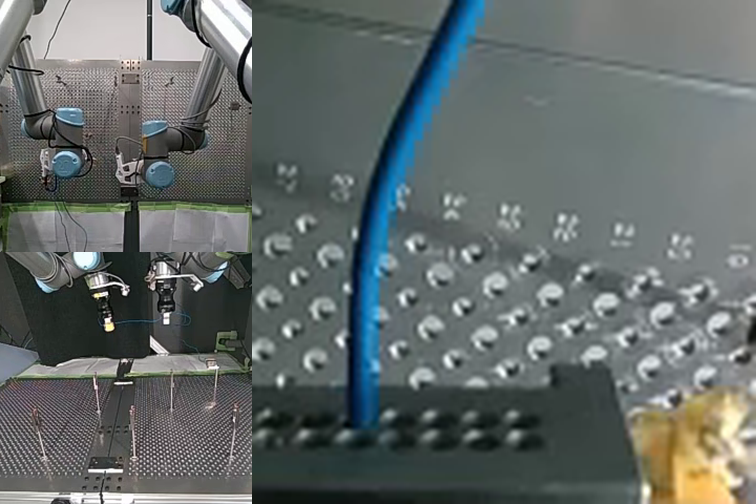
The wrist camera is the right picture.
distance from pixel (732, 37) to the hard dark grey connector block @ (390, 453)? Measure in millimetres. Around 351 mm
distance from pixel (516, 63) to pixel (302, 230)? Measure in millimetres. Around 95 mm
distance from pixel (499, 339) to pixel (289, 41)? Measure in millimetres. Around 128 mm
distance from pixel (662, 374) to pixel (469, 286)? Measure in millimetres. Around 76 mm
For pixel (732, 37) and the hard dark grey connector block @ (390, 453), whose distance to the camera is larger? Pixel (732, 37)
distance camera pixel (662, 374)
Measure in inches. Around 18.7 in
